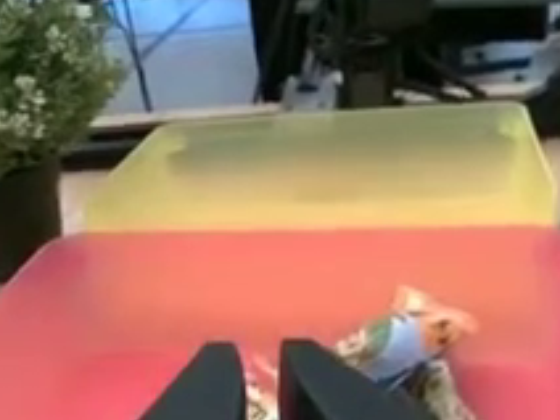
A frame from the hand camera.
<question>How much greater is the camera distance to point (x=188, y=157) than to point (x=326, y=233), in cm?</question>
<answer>21.4</answer>
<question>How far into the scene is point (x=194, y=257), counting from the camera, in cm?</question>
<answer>44.0</answer>
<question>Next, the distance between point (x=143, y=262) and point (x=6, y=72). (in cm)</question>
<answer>14.7</answer>
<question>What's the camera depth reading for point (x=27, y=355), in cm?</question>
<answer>40.3</answer>
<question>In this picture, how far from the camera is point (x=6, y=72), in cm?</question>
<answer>48.8</answer>
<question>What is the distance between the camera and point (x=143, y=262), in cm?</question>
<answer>44.5</answer>
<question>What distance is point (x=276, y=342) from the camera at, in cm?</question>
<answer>45.0</answer>
